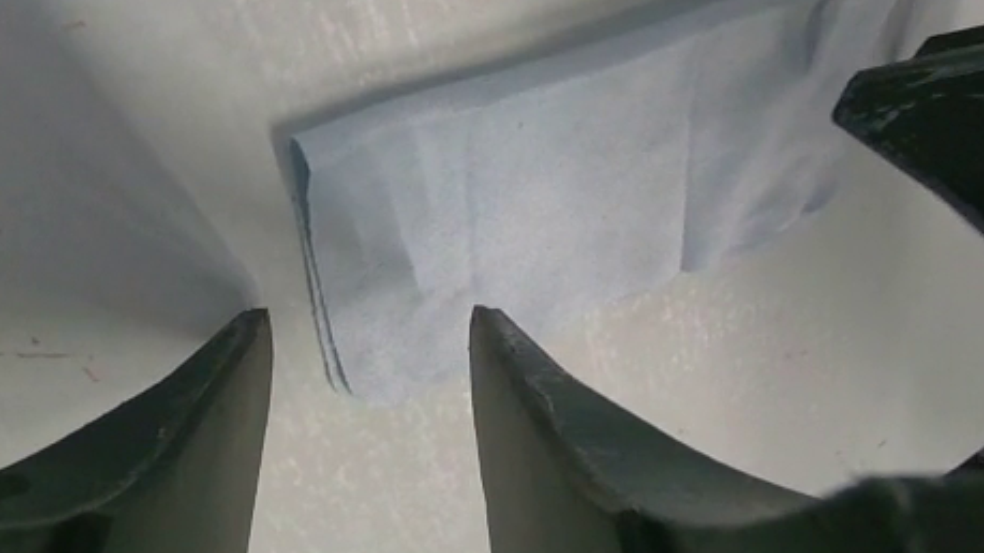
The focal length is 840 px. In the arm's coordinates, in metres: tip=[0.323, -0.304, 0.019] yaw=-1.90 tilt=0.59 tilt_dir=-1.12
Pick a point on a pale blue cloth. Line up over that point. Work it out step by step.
Pale blue cloth: pixel (545, 187)
Spot straight below the gripper: (343, 285)
Offset right in the image ≈ 0.044 m
Offset up in the image ≈ 0.011 m
Image right, in the arm's axes = (cos(yaw), sin(yaw)) = (cos(-1.90), sin(-1.90)) = (-0.323, -0.946)
Image up, in the arm's axes = (-sin(yaw), cos(yaw)) = (0.946, -0.323)
Move = offset right × image right + offset up × image up = 0.044 × (-0.323, -0.946) + 0.011 × (0.946, -0.323) = (-0.004, -0.045) m
New position = tip + move = (0.323, -0.304) + (-0.004, -0.045) = (0.319, -0.349) m
Distance to move = √((-0.004)² + (-0.045)²) = 0.045 m
Lined up already (within 0.02 m)? 0.045 ≥ 0.02, so no
